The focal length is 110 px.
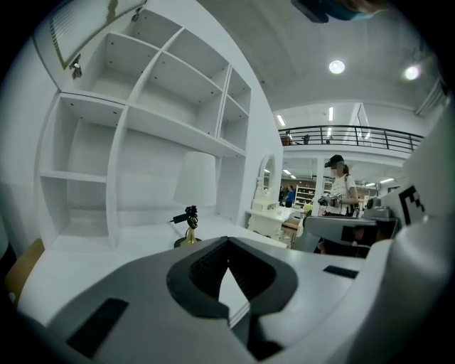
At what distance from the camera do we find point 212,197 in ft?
1.198

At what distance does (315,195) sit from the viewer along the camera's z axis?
321.7cm

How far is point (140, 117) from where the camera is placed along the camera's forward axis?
1.044ft

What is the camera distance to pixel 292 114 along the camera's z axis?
4.262m

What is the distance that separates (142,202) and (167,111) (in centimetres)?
57.0

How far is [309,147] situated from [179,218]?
15.304ft

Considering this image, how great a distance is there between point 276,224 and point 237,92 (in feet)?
4.642

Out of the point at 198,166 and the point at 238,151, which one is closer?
the point at 198,166

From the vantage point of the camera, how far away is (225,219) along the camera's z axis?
32.96 inches

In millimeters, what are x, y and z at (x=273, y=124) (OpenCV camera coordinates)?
(876, -1111, 1805)

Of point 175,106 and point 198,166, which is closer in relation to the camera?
point 198,166

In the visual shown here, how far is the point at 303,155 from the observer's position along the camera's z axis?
355.2 centimetres

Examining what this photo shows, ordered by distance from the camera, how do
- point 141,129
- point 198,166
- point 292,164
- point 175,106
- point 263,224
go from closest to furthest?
point 198,166 → point 141,129 → point 175,106 → point 263,224 → point 292,164

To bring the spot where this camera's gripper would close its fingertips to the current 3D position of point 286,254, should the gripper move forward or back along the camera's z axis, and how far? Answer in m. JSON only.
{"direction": "back", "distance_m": 0.047}

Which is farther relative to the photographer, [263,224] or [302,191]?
[302,191]

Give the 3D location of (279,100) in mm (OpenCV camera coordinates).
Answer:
(2302, -3678, 3814)

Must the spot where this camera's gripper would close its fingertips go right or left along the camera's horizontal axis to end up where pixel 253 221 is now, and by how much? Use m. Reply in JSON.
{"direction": "right", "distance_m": 0.322}

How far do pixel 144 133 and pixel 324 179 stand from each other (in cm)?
485.5

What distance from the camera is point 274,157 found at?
165.4 cm

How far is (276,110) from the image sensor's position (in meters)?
4.030

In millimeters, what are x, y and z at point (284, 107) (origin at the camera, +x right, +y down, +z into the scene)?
(2513, -3306, 3804)

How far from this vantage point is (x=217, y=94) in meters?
0.551

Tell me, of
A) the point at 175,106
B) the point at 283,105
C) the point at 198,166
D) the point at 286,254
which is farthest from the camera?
the point at 283,105

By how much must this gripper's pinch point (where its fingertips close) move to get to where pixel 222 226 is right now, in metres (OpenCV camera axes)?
(-0.043, 0.241, 0.585)

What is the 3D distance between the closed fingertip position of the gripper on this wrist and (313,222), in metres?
0.109

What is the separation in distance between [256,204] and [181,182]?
1.213 m

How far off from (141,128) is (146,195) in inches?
14.35
